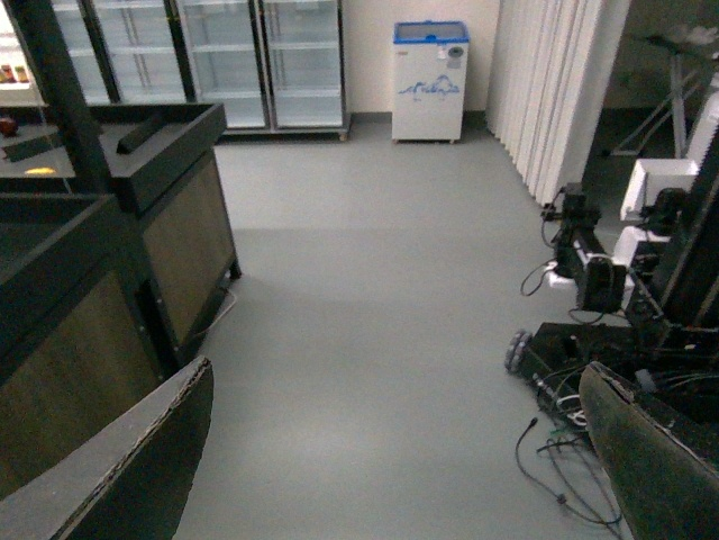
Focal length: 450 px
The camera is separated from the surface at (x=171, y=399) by 3.2 in.
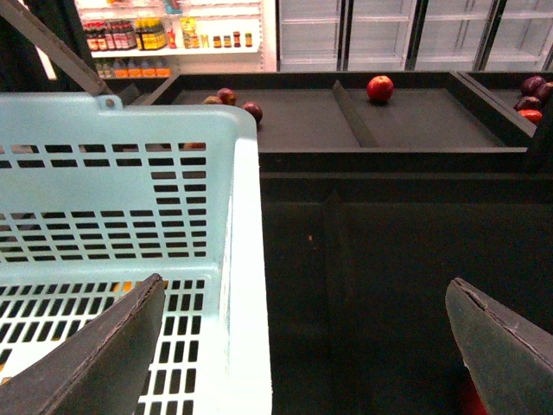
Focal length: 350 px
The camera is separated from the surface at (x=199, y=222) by 14.1 in.
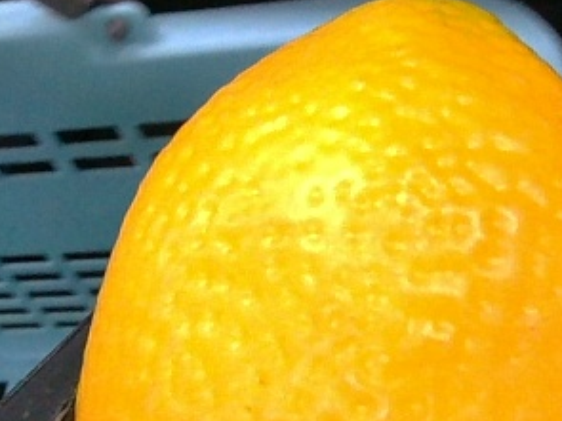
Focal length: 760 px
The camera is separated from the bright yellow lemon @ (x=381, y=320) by 2.4 in.
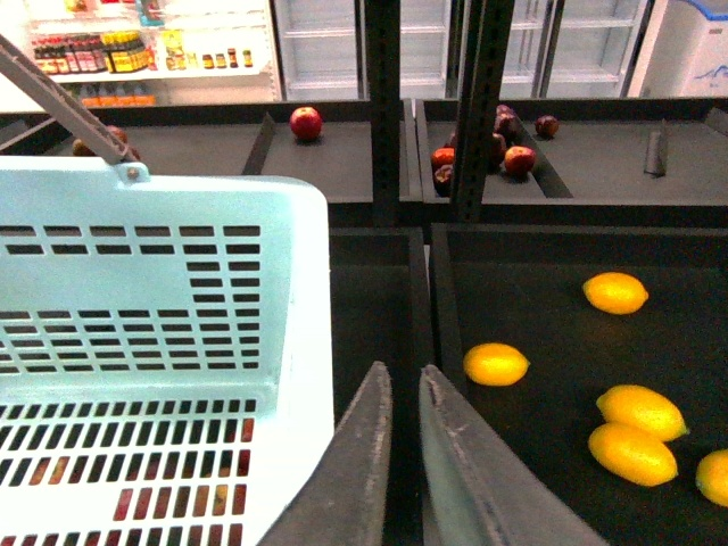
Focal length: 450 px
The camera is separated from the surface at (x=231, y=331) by 14.2 in.
